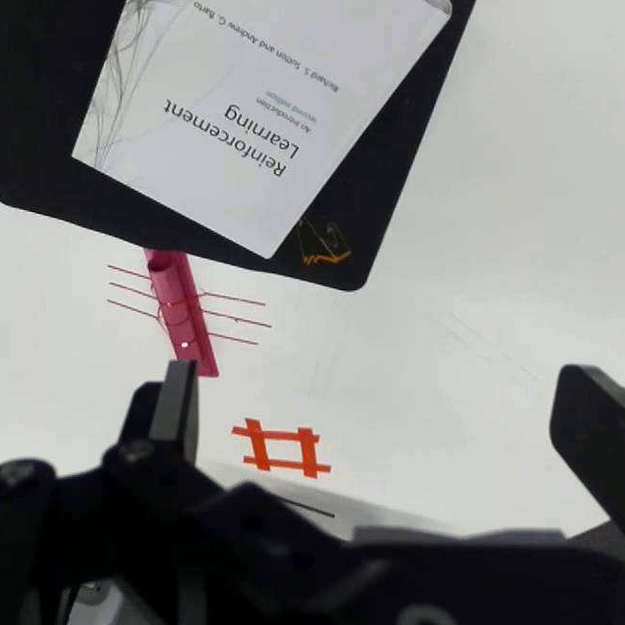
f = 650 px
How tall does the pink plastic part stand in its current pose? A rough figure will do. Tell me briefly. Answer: It's 3 centimetres tall.
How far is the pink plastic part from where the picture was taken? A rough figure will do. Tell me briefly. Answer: Roughly 66 centimetres from the viewpoint.
